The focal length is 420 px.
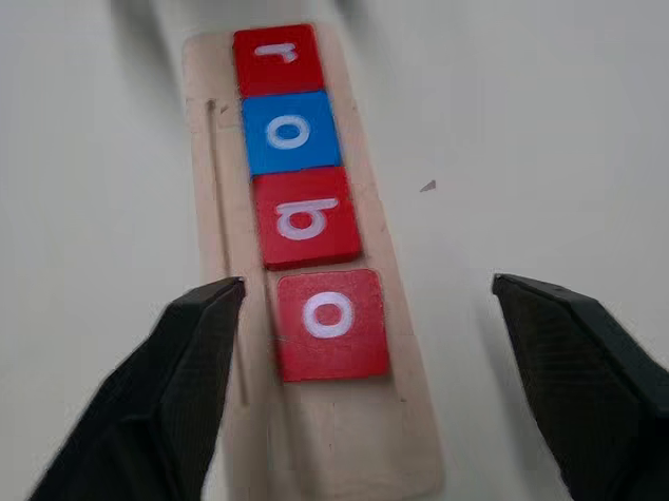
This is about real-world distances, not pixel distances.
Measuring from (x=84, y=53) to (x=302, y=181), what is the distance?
10.8 centimetres

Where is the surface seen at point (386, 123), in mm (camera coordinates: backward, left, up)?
(-151, -19, 46)

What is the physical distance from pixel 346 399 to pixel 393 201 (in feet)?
0.211

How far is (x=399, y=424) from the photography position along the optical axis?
0.112 meters

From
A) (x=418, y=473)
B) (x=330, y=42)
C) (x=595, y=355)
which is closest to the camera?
(x=595, y=355)

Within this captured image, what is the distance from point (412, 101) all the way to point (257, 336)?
0.103 meters

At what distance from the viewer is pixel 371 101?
154mm

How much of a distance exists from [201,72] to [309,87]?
42mm

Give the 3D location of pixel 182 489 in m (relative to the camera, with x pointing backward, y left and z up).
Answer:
(-0.066, 0.024, -0.038)

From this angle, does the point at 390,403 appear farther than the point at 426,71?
No

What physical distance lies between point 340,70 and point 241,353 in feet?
0.355

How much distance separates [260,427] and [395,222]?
74 millimetres

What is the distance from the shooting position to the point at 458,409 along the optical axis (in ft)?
0.378

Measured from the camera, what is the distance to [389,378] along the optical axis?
11.7 cm

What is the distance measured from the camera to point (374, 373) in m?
0.110

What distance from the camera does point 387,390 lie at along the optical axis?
11.5 cm

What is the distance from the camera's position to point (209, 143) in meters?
0.141

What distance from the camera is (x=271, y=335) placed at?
0.387 feet

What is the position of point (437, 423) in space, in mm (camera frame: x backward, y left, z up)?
(-113, -28, -47)

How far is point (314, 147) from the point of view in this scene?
0.136 meters

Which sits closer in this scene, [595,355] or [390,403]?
[595,355]

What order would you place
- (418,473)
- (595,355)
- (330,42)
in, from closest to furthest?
1. (595,355)
2. (418,473)
3. (330,42)

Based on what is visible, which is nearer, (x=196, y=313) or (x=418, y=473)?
(x=196, y=313)
